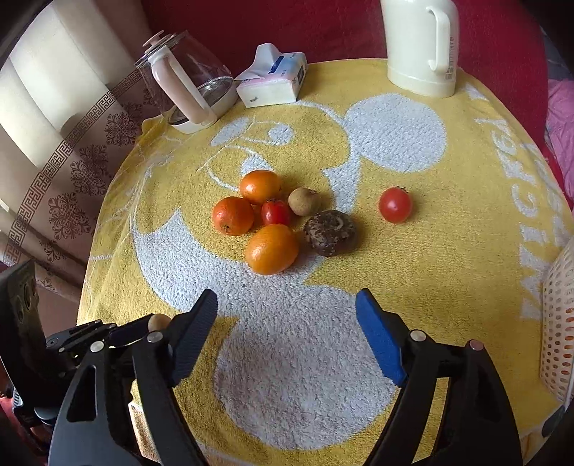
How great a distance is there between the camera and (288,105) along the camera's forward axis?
303 millimetres

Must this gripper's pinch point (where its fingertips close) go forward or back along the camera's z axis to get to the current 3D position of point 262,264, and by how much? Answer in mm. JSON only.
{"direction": "forward", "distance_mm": 43}

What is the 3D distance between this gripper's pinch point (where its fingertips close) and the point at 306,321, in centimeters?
5.1

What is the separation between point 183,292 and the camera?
211mm

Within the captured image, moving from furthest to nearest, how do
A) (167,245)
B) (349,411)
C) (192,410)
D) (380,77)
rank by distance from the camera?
(380,77)
(167,245)
(192,410)
(349,411)

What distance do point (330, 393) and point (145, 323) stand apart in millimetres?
170

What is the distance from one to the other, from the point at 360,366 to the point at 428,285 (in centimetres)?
8.3

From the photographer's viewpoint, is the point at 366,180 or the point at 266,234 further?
the point at 366,180

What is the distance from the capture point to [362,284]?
16.5cm

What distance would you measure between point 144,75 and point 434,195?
45.3cm

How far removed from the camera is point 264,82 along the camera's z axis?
10.93 inches

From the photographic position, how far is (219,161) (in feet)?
0.911

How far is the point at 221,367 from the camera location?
16.5cm

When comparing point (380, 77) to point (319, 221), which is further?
point (380, 77)

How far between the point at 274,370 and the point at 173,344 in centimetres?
11.2

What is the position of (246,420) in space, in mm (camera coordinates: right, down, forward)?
(-32, 155, 134)

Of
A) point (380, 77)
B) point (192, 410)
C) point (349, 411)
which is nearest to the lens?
point (349, 411)

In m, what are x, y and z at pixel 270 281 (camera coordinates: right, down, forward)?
(-0.012, 0.041, 0.189)

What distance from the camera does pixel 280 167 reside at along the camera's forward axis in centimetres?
24.6

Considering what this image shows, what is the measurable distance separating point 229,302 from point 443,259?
19.4 cm

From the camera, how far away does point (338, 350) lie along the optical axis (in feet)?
0.487

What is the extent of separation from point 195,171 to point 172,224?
8.2 cm

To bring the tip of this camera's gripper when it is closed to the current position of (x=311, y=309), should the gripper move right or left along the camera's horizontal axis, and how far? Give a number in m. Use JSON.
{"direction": "right", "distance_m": 0.021}

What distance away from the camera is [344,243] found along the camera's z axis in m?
0.164

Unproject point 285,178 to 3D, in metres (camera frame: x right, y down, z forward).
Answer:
(0.001, -0.062, 0.236)

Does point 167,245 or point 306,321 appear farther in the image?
point 167,245

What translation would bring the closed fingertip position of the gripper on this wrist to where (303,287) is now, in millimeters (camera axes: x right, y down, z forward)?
(15, 6, 50)
